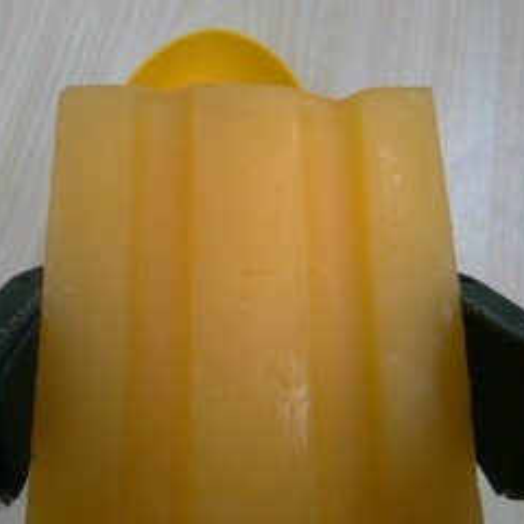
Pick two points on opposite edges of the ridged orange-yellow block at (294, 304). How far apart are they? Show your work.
Real size ≈ 6.6 cm
Endpoints: (44, 304), (457, 304)
Apparent size = 457 - 44 = 413 px
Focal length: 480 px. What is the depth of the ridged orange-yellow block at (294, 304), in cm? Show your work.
Distance from the camera = focal length · real size / apparent size = 480 · 6.6 / 413 = 7.7 cm
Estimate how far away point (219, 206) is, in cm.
7.7
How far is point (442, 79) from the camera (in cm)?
21.4
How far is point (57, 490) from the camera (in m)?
0.071
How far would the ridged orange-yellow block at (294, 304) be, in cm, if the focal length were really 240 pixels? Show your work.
Distance from the camera = focal length · real size / apparent size = 240 · 6.6 / 413 = 3.8 cm
